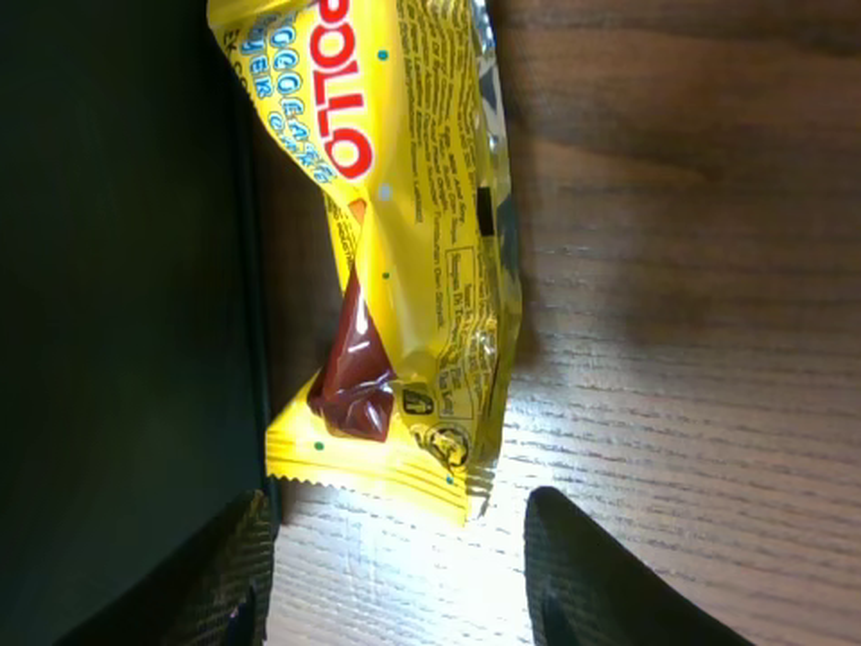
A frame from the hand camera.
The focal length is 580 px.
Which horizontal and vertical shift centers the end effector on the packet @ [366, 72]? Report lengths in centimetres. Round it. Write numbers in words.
left: zero centimetres, up: seven centimetres
